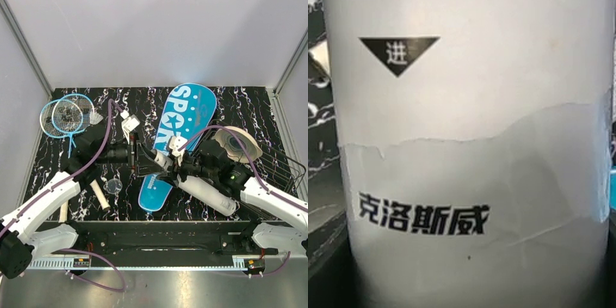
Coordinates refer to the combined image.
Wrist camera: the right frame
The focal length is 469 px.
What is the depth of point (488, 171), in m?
0.077
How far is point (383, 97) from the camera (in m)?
0.076
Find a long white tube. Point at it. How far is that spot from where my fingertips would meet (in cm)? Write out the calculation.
Where the fingertips would meet: pixel (483, 208), depth ≈ 14.9 cm
Long white tube: pixel (473, 202), depth ≈ 7.8 cm
Forward = object depth − fingertip depth = 7.8 − 14.9 = -7.1 cm
Right of the fingertips ≈ -0.1 cm
Down from the fingertips ≈ -1.0 cm
Distance = √(forward² + right² + down²) = √((-7.1)² + (-0.1)² + (-1.0)²) = 7.2 cm
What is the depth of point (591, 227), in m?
0.093
